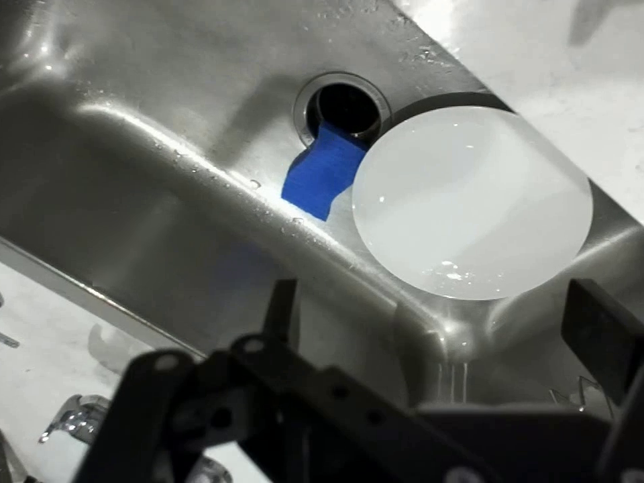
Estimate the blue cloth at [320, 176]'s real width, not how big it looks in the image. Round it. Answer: Approximately 3 in.
